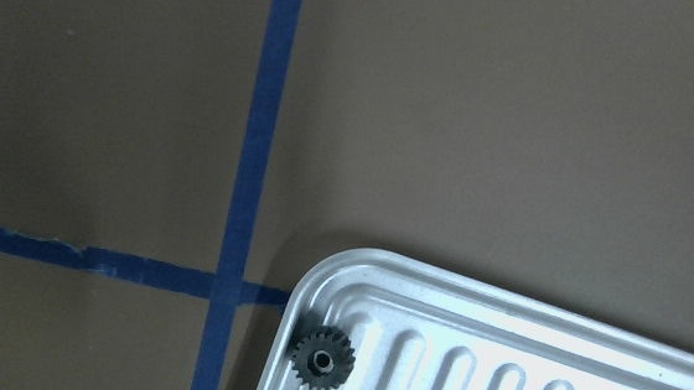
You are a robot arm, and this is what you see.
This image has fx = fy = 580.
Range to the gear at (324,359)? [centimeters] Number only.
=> 21
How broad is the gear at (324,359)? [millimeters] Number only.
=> 21
